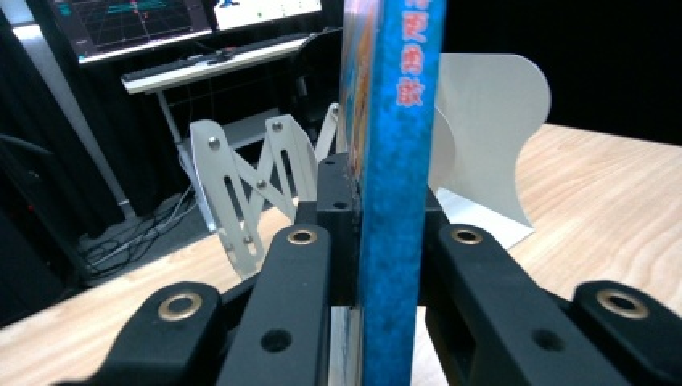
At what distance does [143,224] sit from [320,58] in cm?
138.9

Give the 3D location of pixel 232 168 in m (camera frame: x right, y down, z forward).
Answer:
(-0.102, -0.024, 0.329)

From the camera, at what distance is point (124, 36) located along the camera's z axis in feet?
5.61

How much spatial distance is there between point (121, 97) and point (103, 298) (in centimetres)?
181.3

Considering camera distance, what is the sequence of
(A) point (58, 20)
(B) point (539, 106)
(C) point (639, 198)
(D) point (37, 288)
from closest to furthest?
(B) point (539, 106)
(C) point (639, 198)
(D) point (37, 288)
(A) point (58, 20)

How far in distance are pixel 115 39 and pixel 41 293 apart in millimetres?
1199

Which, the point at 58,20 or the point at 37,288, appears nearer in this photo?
the point at 37,288

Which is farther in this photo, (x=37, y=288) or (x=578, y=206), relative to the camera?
(x=37, y=288)

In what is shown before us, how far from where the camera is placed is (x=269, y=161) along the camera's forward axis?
1.142 ft

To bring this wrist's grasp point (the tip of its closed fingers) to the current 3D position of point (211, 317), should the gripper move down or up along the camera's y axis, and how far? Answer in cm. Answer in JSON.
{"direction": "down", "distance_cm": 1.9}

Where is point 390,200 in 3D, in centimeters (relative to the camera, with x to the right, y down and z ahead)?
(0.9, 0.1, 6.6)

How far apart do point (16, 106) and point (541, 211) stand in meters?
2.16

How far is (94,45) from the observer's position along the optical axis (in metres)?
1.66

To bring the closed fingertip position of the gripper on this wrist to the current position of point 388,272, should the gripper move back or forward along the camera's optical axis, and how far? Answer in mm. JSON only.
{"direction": "back", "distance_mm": 43}

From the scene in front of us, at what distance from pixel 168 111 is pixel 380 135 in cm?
197.2

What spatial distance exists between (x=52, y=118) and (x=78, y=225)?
23.02 inches

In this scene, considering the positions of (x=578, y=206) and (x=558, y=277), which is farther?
(x=578, y=206)

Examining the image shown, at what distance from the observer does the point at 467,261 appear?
70 millimetres

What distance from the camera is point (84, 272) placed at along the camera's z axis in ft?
4.88

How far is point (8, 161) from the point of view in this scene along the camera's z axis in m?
1.14

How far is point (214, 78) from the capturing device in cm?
198.1

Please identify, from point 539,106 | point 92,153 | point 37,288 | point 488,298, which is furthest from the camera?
point 92,153

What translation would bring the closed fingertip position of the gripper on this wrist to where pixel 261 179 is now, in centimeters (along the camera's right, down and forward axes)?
(-8.9, -1.6, 23.7)

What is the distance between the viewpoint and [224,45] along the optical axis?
194.8 cm

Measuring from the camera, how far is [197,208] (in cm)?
207.5

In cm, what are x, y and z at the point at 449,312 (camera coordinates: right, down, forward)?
(2.4, 2.6, 7.7)

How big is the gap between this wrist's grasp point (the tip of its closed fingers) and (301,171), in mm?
250
